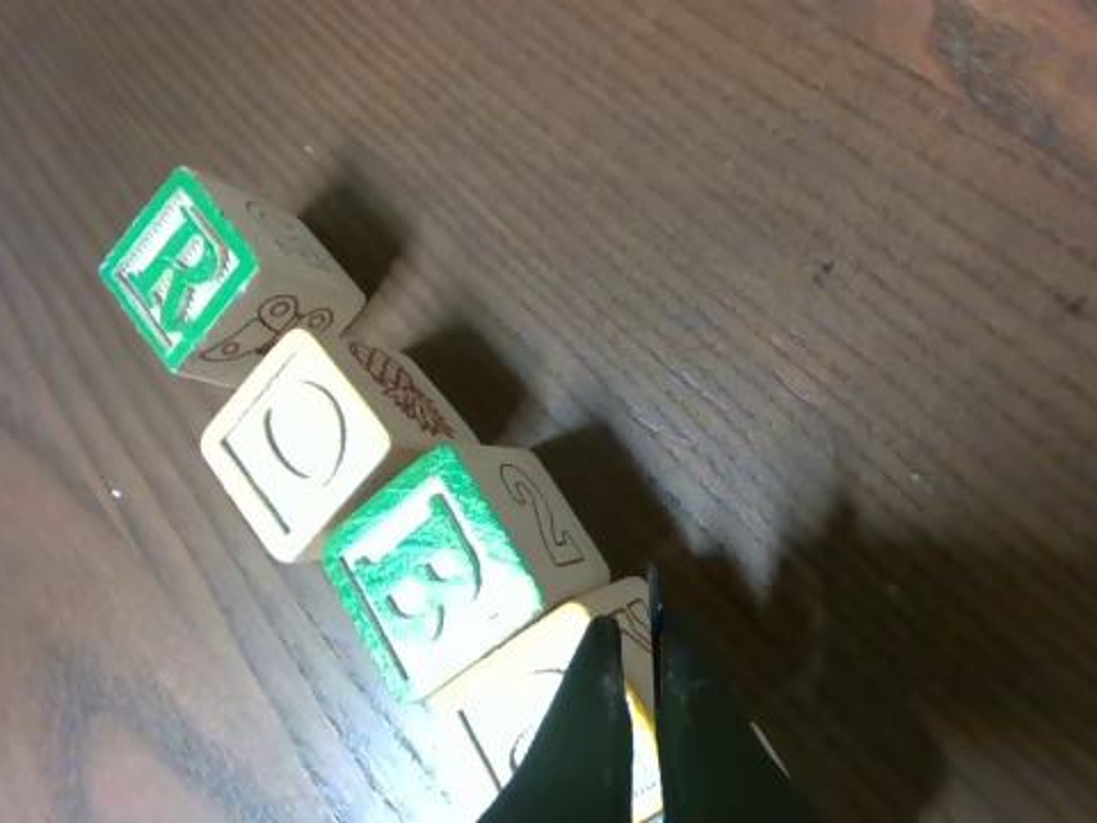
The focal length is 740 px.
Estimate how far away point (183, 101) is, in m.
0.182
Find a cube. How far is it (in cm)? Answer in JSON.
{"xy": [460, 552], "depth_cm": 11.1}
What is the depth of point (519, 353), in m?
0.145
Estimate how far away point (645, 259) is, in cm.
13.8
